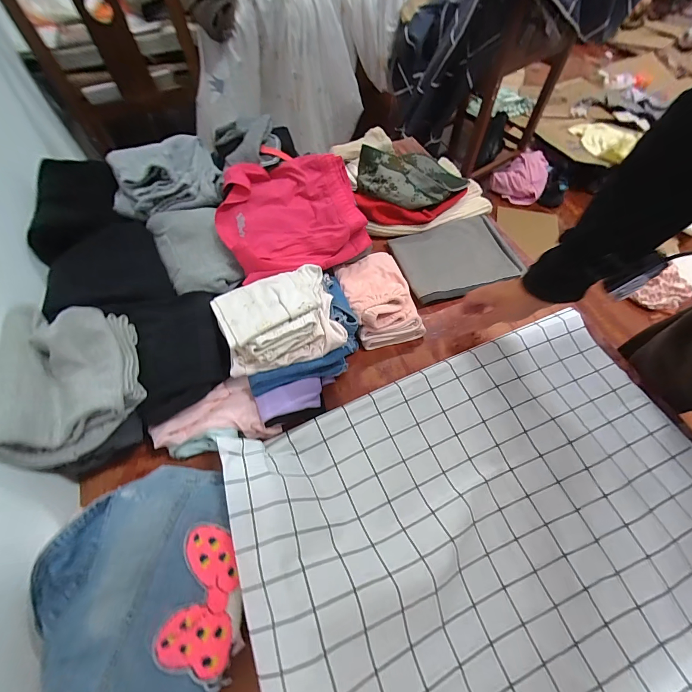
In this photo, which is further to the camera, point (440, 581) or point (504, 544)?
point (504, 544)

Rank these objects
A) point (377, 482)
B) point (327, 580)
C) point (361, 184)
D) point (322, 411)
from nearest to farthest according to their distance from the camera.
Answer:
1. point (327, 580)
2. point (377, 482)
3. point (322, 411)
4. point (361, 184)

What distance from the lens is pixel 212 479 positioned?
467mm

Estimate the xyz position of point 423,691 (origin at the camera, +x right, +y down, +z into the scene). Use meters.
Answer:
(0.083, 0.368, 0.357)

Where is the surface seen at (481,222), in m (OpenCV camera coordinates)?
(0.297, -0.271, 0.736)

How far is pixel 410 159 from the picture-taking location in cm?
78.6

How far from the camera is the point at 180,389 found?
47.1 centimetres

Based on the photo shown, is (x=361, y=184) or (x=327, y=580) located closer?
(x=327, y=580)

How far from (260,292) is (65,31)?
1000 millimetres

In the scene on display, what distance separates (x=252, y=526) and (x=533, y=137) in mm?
1576

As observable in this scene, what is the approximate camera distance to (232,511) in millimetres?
401

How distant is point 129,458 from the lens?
0.529 m

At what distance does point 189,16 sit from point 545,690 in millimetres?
1564

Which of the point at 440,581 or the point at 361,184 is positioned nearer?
the point at 440,581

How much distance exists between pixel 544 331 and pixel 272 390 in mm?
477

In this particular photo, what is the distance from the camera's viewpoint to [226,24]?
37.02 inches

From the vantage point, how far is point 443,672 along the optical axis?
0.373m

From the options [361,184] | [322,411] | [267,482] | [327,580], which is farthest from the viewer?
[361,184]

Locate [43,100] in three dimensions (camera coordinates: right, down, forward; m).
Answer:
(-0.796, -0.645, 0.884)

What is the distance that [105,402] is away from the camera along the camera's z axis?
16.96 inches

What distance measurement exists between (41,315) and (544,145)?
1.648 m

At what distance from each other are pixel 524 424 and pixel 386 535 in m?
0.264

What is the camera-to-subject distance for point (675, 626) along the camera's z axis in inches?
16.08
